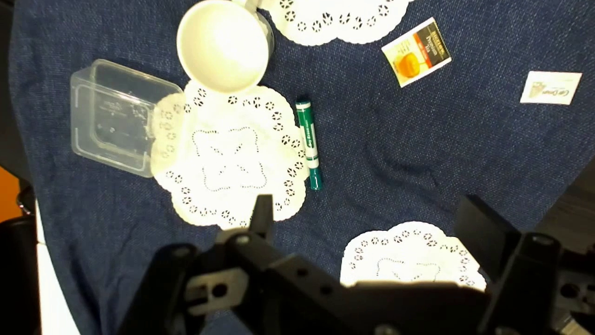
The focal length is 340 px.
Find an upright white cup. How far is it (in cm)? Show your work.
Pixel: (224, 47)
Edges: (176, 46), (268, 46)
Apparent size = 268 - 176 = 92 px
True size: about 9.7 cm
Distance from the camera = focal length * true size / apparent size = 340 * 9.7 / 92 = 35.8 cm
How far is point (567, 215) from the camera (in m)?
1.27
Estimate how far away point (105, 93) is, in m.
0.42
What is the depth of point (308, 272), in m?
0.09
